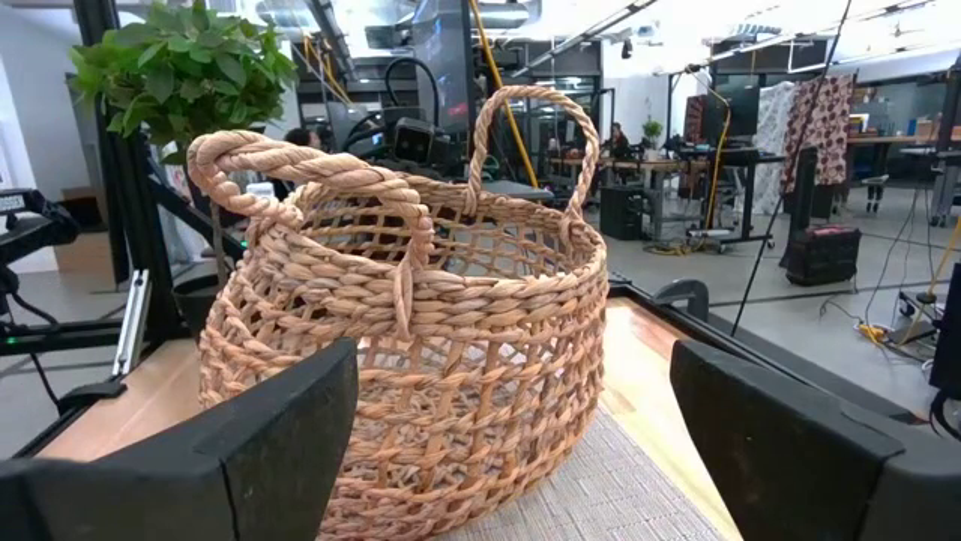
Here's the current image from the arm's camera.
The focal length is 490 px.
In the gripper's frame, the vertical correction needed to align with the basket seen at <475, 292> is 4.0 cm down.
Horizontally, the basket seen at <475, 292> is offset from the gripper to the left.
